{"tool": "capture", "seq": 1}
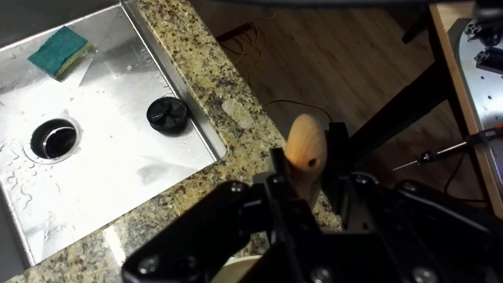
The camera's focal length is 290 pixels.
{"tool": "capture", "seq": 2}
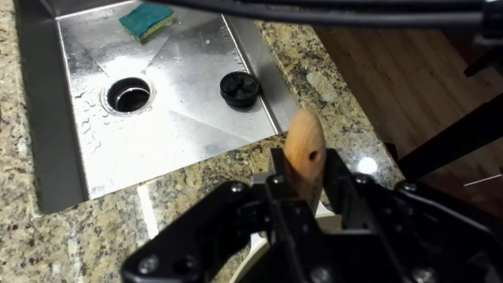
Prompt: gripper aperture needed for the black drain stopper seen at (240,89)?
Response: 0.087 meters

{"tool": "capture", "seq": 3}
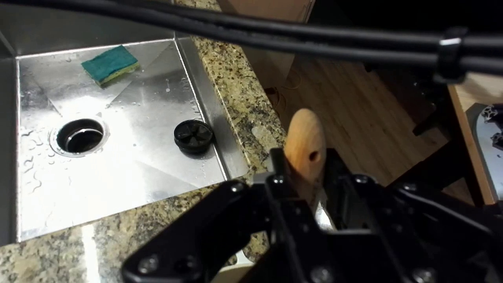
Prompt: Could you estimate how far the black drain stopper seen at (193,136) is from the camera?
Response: 0.639 meters

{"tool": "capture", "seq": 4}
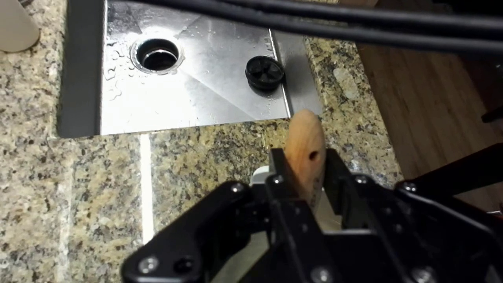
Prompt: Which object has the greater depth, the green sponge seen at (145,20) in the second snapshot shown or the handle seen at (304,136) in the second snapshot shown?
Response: the green sponge

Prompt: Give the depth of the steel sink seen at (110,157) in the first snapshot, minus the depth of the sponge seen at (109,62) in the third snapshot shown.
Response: -0.107 meters

